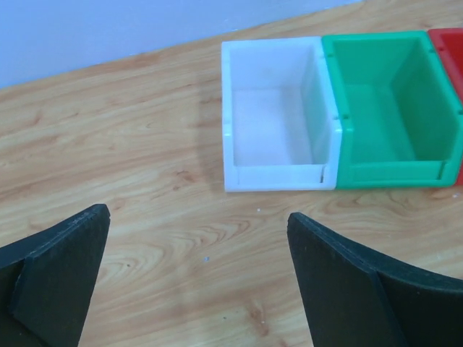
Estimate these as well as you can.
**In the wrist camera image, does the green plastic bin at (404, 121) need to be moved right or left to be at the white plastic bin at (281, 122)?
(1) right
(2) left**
(2) left

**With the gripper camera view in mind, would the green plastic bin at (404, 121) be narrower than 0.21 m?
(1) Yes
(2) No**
(1) Yes

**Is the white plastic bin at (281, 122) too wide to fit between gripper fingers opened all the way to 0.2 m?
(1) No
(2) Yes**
(1) No

